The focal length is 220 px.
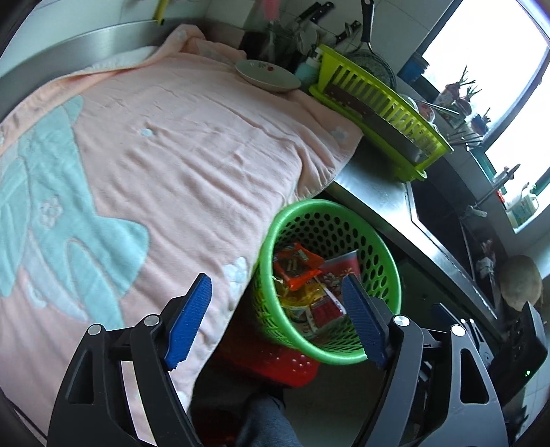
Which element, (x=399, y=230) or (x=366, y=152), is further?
(x=366, y=152)

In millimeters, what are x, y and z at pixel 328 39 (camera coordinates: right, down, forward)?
(188, -650, 538)

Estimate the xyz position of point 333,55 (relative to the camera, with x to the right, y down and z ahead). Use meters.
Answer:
(0.131, -0.379, 0.367)

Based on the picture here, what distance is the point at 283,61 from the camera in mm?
555

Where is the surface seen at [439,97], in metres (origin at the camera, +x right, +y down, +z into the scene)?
(0.643, -0.491, 0.549)

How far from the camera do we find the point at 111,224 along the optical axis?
6.59 inches

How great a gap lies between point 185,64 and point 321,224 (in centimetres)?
49.2

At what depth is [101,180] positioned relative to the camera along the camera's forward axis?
181 millimetres

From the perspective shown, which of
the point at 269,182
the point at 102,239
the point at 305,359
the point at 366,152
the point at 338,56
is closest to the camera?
the point at 102,239

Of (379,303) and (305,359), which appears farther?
(305,359)

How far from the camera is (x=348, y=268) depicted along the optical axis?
0.358m

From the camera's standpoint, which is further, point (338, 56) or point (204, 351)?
point (338, 56)

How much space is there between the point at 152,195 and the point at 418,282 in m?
0.574

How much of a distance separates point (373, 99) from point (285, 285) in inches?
17.60

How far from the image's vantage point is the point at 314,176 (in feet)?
1.149

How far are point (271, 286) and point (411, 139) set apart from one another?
483mm

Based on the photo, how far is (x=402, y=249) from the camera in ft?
1.316

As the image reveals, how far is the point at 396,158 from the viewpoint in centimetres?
47.8

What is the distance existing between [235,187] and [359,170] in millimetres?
303

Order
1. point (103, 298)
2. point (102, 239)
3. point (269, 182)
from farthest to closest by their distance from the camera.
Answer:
point (269, 182) → point (102, 239) → point (103, 298)

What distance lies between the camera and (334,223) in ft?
1.317

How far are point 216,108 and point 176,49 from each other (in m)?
0.330

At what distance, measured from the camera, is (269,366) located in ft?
1.319
